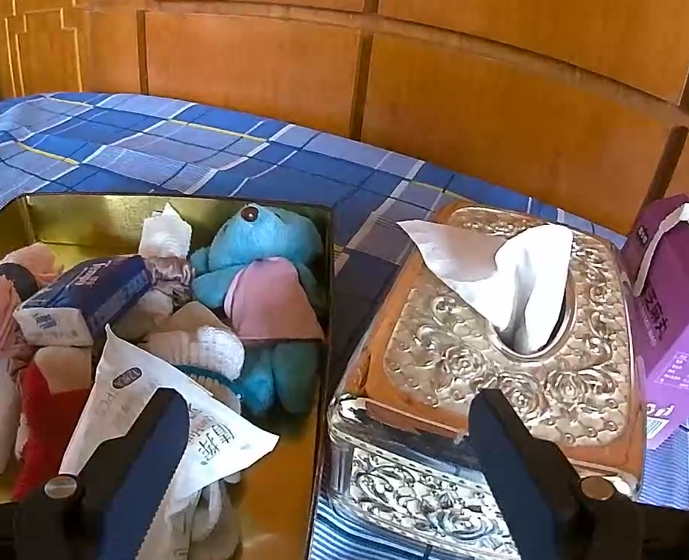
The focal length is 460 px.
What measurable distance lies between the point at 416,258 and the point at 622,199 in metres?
0.39

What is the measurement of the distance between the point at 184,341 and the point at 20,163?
17.71 inches

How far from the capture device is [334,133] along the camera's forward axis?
1.943ft

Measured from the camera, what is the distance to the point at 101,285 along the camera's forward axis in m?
0.23

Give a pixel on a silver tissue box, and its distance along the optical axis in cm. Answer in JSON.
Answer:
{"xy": [495, 366], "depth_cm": 15.7}

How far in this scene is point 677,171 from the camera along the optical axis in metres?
0.42

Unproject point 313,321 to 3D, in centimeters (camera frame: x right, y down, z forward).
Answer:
(-1.9, 2.5, 27.8)

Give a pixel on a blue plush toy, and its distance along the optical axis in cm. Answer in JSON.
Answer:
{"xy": [263, 269], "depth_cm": 28.1}

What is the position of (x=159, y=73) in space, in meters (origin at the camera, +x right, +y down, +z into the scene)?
(-0.300, -0.335, 0.653)

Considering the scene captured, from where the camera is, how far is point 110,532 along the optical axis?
0.06 m

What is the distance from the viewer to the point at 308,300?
11.27 inches

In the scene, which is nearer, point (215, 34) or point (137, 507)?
point (137, 507)

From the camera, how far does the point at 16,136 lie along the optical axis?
0.53 metres

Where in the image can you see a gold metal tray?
[316, 419]

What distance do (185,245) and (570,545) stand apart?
304 millimetres

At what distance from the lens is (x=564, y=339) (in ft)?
0.54

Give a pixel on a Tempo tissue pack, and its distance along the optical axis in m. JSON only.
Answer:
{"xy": [87, 303], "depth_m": 0.210}

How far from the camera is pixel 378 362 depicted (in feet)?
0.54

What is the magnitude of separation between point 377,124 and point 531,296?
17.60 inches

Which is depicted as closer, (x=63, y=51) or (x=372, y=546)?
(x=372, y=546)

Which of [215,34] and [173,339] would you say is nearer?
[173,339]
